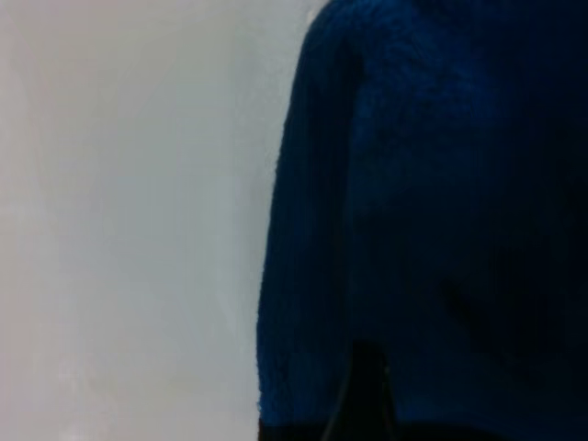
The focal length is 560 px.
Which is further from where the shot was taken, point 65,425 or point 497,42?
point 65,425

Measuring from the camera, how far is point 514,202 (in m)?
0.13

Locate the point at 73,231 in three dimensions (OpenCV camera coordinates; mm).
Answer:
(-58, 2, 153)

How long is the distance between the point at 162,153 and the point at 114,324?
52 mm

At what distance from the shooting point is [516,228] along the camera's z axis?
13.3cm

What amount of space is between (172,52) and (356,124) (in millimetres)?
48

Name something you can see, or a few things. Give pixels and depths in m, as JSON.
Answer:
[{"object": "blue rag", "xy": [440, 185], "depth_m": 0.133}]

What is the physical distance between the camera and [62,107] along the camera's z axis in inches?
5.65

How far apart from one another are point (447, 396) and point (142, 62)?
114 millimetres

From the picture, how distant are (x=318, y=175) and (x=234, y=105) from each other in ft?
0.09

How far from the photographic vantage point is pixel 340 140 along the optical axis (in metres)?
0.14

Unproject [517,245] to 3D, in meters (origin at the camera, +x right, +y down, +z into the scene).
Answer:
(0.055, 0.005, 0.134)

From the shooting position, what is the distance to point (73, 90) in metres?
0.14

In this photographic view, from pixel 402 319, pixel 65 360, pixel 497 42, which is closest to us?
pixel 497 42

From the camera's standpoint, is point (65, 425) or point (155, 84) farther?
point (65, 425)

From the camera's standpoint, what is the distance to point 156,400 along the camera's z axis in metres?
0.17

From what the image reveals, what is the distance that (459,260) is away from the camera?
137 millimetres

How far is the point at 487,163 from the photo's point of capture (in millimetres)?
130
